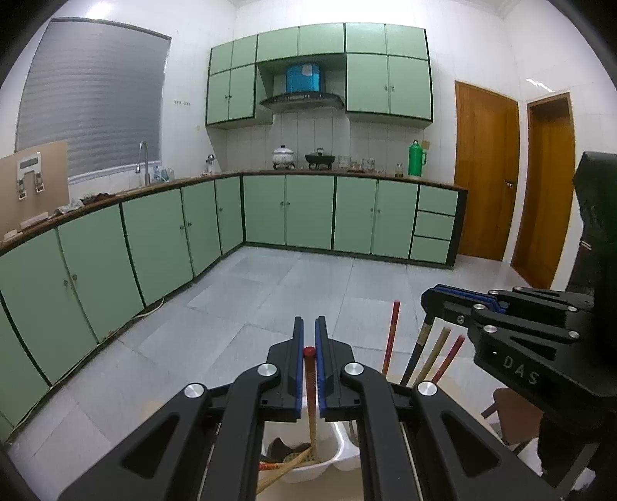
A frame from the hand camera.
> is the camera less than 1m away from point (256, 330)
No.
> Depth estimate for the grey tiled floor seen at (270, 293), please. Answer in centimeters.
The depth is 161cm.
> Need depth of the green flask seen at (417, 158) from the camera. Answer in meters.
1.74m from the camera.
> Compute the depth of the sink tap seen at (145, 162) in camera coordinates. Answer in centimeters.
Its depth is about 149cm.
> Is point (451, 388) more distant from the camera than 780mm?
No.
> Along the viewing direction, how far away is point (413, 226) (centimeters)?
The camera is 193cm from point (413, 226).
